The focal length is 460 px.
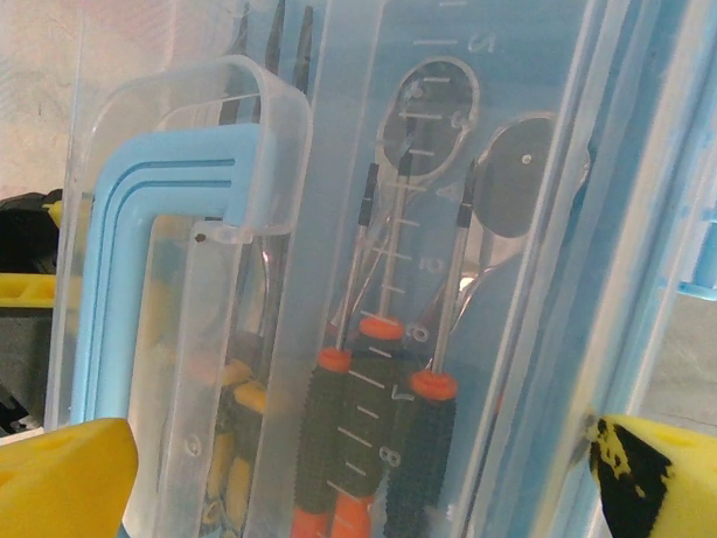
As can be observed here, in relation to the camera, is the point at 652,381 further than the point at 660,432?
Yes

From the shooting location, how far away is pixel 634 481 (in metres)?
0.080

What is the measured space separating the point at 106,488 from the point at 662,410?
16.8 cm

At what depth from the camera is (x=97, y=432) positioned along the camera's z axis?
8.2cm

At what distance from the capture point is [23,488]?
0.064m

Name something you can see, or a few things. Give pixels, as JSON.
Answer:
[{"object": "blue carry handle", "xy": [126, 290]}]

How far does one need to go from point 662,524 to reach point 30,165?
0.517 metres

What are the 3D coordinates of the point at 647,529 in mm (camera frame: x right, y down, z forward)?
(49, 44, 77)

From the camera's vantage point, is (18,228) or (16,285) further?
(18,228)

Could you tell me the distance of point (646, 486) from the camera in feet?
0.251

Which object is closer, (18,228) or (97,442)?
(97,442)

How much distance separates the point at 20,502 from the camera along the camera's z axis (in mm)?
63

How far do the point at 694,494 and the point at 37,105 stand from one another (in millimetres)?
515

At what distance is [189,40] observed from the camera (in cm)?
28.6

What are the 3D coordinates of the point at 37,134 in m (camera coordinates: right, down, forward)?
(-0.292, -0.122, 0.411)

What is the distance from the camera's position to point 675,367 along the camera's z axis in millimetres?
154

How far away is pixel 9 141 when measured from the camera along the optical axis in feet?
1.463

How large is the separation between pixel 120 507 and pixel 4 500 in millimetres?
31
